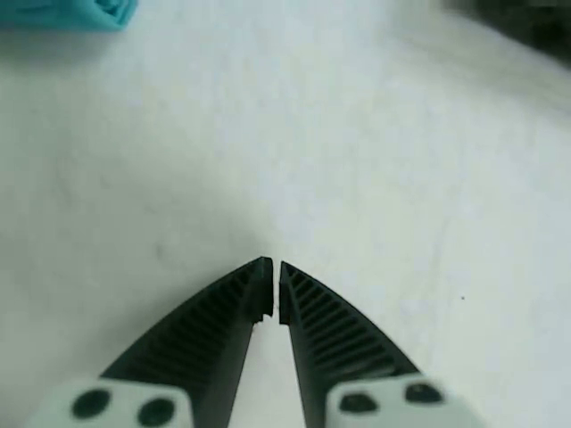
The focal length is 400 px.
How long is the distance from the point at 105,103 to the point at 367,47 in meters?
0.089

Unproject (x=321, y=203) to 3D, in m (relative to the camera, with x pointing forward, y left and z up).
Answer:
(0.137, -0.009, 0.004)

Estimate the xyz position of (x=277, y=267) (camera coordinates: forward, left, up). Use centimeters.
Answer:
(13.4, 0.6, -1.8)

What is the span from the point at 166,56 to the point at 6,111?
0.165ft

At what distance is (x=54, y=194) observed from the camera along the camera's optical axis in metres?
0.123

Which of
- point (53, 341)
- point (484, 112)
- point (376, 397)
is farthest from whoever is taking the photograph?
point (484, 112)

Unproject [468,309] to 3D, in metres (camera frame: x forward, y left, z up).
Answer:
(0.146, -0.063, -0.035)

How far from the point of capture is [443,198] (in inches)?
5.71

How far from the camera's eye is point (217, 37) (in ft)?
0.434

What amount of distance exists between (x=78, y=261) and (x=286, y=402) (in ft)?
0.263

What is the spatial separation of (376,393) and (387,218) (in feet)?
0.251

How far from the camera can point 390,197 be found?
14.2cm

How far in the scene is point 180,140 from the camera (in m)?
0.130

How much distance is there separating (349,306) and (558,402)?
108 mm

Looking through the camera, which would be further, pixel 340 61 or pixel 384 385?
pixel 340 61

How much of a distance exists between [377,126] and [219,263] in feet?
0.237

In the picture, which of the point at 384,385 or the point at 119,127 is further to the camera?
the point at 119,127

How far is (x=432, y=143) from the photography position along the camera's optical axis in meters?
0.145

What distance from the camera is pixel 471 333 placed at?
14.6 cm

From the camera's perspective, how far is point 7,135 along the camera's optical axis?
4.76 inches

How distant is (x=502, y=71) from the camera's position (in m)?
0.150

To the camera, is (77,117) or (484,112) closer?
(77,117)

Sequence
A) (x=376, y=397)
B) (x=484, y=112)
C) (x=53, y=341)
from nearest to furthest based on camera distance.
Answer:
(x=376, y=397)
(x=53, y=341)
(x=484, y=112)
